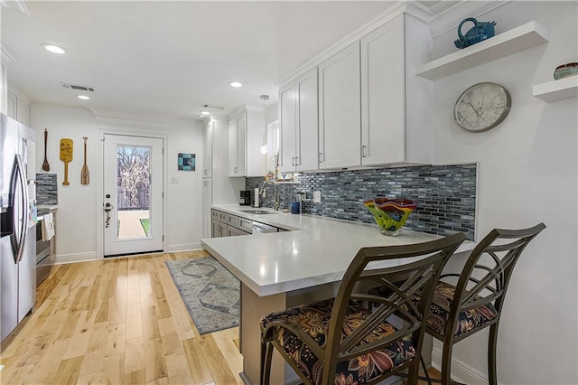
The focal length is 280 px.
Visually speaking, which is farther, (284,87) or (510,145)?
(284,87)

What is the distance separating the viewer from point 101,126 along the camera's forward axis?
4527mm

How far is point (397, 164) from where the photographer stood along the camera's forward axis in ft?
6.81

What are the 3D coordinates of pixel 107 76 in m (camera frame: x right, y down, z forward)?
(-1.94, -1.24, 3.04)

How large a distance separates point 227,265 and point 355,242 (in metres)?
0.81

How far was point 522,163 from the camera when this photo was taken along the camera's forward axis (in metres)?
1.53

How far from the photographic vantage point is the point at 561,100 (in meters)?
1.40

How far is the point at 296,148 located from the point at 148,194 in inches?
128

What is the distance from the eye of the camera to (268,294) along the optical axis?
100 cm

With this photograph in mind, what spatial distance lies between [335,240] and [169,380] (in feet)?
4.45

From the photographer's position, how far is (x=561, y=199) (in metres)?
1.40

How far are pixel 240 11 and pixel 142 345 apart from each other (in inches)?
98.3

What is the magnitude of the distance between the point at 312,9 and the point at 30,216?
2.81 m

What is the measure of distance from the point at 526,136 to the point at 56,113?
551 cm

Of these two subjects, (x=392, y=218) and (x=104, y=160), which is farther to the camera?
(x=104, y=160)

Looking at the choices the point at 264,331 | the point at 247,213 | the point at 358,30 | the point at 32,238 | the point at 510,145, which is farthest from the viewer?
the point at 247,213

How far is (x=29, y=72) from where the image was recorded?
2.95 metres

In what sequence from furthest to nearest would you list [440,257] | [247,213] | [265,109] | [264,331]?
1. [265,109]
2. [247,213]
3. [264,331]
4. [440,257]

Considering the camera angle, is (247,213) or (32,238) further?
(247,213)

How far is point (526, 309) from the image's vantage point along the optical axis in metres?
1.54

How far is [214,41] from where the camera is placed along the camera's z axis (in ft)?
7.44

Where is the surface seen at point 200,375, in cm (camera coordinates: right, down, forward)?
(-57, 117, 182)

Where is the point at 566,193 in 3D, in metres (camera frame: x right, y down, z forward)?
(1.35, 0.01, 1.38)
